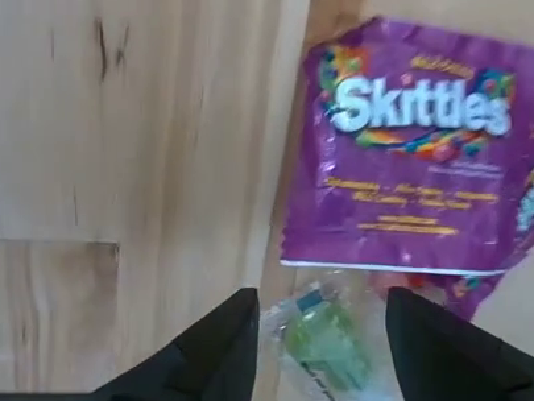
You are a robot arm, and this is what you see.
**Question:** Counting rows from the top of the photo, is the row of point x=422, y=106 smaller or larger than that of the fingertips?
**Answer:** smaller

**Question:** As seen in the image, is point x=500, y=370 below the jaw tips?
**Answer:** yes

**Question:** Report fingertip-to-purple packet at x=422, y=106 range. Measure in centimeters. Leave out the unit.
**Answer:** 6.6

